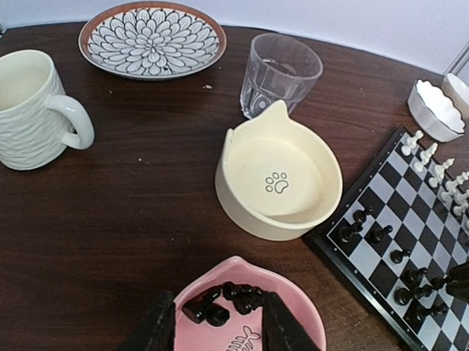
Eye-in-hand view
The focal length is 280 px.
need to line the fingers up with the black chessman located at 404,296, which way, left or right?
right
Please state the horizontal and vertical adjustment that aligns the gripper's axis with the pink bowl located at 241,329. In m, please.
right: 0.018, down: 0.122
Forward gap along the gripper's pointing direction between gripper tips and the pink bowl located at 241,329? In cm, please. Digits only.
6.2
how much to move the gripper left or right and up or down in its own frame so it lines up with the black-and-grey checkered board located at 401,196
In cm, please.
right: 22.9, down: 8.0
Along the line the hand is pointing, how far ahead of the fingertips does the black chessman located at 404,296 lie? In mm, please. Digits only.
81
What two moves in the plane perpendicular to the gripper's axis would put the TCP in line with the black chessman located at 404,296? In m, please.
right: 0.189, down: 0.131
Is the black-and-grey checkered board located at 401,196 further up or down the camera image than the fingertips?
up
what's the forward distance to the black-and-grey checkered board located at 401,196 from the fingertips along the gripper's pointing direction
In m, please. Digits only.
0.194
